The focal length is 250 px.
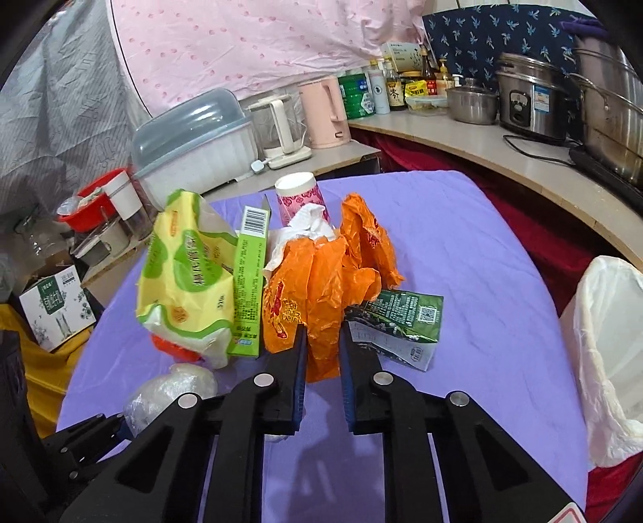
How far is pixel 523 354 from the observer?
15.9cm

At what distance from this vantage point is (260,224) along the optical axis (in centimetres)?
23.8

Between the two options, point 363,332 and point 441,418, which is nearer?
point 441,418

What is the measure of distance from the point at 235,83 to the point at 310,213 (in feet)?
2.567

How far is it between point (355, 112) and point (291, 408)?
0.977 metres

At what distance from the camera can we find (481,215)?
12.09 inches

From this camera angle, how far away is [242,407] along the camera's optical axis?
0.061 metres

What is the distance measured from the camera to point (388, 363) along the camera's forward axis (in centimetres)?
19.1

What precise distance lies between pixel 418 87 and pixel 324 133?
1.581ft

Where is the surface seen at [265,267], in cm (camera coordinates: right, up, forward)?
(-5.2, 0.3, 21.9)

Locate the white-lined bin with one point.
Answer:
[606, 362]

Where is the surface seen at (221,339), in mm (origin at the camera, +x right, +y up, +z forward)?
(-72, -49, 163)

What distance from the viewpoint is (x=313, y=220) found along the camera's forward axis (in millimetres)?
260

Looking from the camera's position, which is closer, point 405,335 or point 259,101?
point 405,335

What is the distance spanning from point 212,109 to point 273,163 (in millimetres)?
270

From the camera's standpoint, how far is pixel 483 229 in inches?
11.24

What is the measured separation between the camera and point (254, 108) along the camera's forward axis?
0.624 meters
